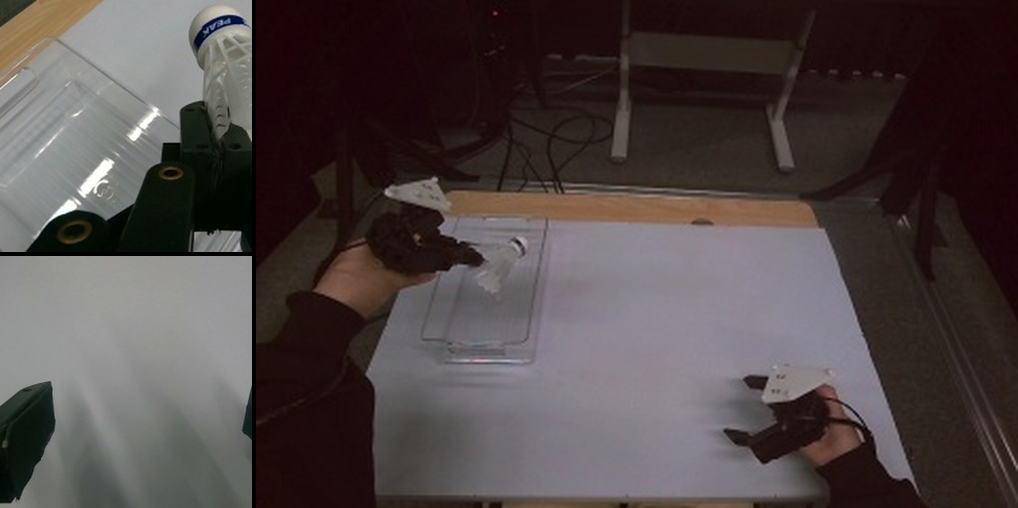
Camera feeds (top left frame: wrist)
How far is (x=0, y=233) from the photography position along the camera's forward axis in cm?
31.2

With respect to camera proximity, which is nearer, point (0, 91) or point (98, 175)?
point (98, 175)

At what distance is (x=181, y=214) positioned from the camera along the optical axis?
2.34 inches

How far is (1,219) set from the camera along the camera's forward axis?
31.7 cm

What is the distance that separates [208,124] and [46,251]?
62 mm

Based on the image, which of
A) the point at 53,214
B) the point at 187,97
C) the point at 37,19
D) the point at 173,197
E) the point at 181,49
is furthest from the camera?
the point at 37,19

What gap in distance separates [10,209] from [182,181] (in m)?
0.288

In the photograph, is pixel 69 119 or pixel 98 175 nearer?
pixel 98 175

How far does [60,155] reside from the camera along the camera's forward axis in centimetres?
33.4

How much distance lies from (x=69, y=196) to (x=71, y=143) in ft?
0.187

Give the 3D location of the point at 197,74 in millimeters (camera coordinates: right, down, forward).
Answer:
(88, -63, 350)

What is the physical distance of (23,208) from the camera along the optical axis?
0.318m

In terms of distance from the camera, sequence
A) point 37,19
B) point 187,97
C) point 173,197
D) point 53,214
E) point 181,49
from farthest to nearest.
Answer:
point 37,19 → point 181,49 → point 187,97 → point 53,214 → point 173,197

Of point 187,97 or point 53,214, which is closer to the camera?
point 53,214

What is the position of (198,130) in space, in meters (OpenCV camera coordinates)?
(0.023, 0.001, 0.091)

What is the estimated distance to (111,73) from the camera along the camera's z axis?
1.208 ft

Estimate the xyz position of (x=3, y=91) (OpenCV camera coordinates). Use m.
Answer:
(-0.143, -0.042, 0.379)

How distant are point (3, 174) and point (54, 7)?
0.258 meters

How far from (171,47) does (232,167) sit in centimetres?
31.5

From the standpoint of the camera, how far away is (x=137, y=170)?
1.034 ft

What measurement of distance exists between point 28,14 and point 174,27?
0.721 ft

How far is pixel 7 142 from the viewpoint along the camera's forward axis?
1.146 feet

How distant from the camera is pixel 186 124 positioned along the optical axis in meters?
0.096
